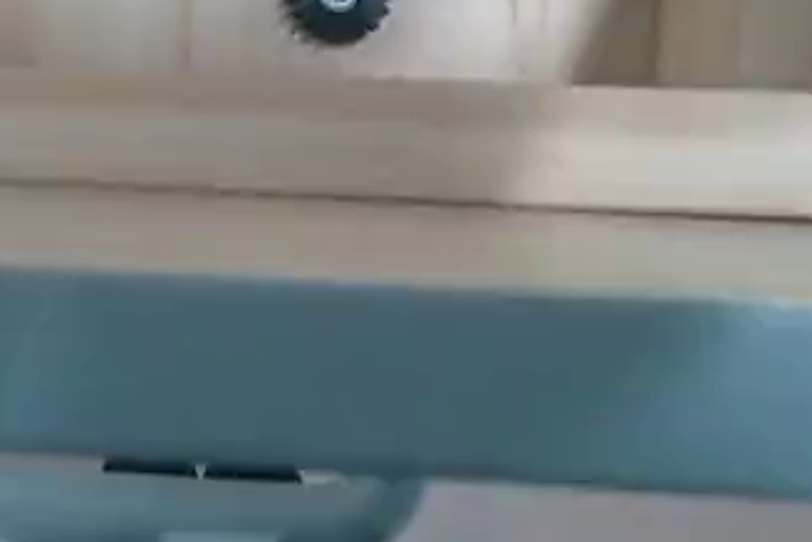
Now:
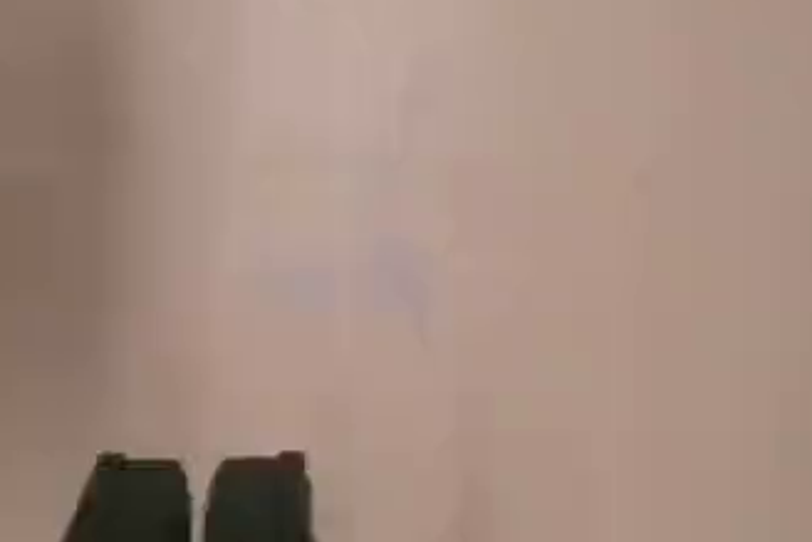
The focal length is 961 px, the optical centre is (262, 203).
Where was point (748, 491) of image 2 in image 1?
out of view
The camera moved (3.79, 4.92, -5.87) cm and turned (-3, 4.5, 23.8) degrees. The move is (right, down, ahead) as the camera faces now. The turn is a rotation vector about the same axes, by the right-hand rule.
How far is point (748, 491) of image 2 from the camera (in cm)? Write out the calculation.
Match in image 1: out of view, so can't triangulate
Depth by eye ≈ 49.2 cm
